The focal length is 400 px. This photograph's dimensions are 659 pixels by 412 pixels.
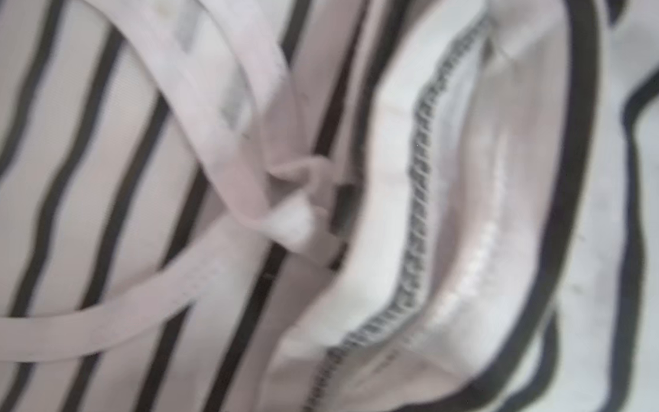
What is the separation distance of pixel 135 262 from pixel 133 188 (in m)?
0.020

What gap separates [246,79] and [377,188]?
0.164 feet

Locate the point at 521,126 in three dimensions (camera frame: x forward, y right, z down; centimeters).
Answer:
(9.0, 3.9, -1.5)

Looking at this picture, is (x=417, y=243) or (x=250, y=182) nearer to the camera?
(x=417, y=243)

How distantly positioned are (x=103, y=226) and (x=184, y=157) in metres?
0.030

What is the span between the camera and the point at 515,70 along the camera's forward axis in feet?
0.299

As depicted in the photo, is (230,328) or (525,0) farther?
(230,328)

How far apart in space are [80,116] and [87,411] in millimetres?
80

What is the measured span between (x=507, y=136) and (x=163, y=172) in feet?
0.282

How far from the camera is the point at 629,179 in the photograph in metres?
0.103

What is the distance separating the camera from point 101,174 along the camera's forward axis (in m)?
0.105

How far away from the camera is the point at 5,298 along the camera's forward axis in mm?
102

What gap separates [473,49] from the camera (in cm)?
9.0

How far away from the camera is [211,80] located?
10.8cm

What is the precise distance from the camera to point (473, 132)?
9.2 centimetres

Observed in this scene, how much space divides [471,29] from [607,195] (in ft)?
0.158

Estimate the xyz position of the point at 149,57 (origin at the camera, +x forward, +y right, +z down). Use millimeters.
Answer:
(105, -50, -39)

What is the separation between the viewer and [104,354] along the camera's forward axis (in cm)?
10.6

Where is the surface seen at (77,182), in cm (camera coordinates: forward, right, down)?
(10.4, -7.2, -0.6)

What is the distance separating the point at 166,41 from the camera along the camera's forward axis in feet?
0.348
